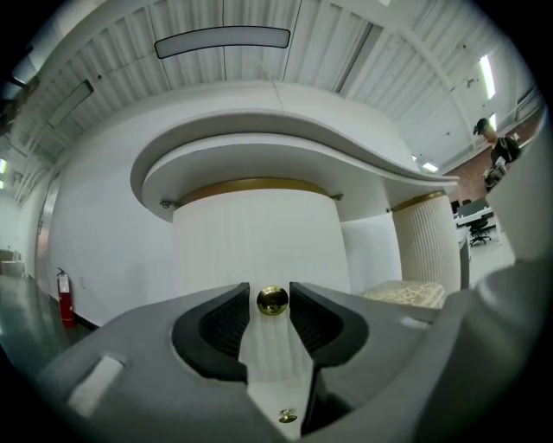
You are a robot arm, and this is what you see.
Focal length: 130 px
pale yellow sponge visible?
no
